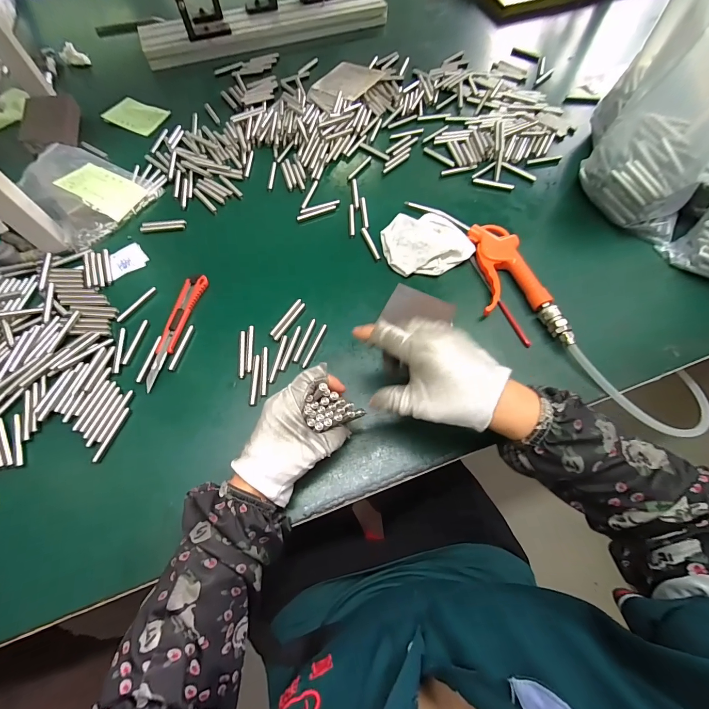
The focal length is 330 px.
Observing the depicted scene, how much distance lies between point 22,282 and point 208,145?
0.335 meters

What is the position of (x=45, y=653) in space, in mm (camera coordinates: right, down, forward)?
(-475, 459, 509)

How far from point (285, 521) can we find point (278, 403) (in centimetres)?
11.1

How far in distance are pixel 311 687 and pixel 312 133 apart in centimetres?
66.4

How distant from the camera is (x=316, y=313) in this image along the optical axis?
0.418 m

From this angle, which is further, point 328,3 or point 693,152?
point 328,3

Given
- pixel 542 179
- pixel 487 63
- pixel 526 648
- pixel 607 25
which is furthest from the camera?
pixel 607 25

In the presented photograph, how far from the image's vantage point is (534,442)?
252mm

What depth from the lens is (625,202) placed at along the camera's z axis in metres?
0.429

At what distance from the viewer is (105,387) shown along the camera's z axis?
368 mm

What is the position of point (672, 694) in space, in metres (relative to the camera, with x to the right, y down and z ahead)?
(0.165, 0.176, 0.172)

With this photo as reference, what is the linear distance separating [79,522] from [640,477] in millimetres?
483

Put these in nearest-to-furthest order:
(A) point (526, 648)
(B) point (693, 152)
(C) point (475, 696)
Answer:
(C) point (475, 696) → (A) point (526, 648) → (B) point (693, 152)

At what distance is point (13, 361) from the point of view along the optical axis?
0.378 metres

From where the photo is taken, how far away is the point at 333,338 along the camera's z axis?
394 mm

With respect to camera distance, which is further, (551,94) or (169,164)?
(551,94)

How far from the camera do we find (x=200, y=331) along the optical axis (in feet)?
1.311

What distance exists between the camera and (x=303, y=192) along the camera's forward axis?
1.642 ft

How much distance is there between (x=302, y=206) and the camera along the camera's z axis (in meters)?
0.481

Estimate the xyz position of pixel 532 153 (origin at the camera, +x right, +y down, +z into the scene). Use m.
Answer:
(0.286, -0.323, 0.532)

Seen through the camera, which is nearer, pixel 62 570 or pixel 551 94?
pixel 62 570

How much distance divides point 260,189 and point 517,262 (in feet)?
1.255

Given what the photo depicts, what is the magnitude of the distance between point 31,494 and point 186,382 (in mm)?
175
